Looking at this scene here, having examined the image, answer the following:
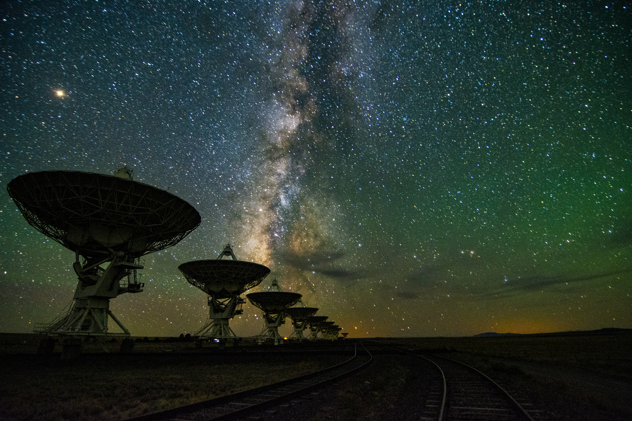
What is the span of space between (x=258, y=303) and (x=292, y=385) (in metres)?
42.4

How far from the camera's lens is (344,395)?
26.7 ft

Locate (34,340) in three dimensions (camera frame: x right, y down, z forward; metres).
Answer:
(-47.52, 22.11, 53.25)

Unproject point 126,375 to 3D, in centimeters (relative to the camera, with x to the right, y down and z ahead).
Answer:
(-754, 660, 1253)

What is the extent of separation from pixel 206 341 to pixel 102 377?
26501mm

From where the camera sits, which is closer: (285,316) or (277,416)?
(277,416)

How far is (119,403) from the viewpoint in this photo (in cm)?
773

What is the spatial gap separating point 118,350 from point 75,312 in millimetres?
6448

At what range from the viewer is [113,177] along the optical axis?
20.6 m

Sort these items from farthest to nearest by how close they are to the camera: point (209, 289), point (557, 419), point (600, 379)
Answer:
1. point (209, 289)
2. point (600, 379)
3. point (557, 419)

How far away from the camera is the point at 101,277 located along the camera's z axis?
22.2m

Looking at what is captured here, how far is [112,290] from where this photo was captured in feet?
74.9

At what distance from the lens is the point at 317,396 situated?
8.04 meters

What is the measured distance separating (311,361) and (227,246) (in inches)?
1035

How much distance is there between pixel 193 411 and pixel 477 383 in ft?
28.3

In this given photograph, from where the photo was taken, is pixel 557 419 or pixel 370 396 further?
pixel 370 396

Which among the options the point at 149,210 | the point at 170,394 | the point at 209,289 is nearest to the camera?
the point at 170,394

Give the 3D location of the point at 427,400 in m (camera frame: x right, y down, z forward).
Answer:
(2.64, 4.52, 7.43)

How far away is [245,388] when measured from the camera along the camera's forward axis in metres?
9.59

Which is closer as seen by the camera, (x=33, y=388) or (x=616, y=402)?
(x=616, y=402)

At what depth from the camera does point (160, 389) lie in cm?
953

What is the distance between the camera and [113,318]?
2295 centimetres

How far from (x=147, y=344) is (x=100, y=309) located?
2162 cm
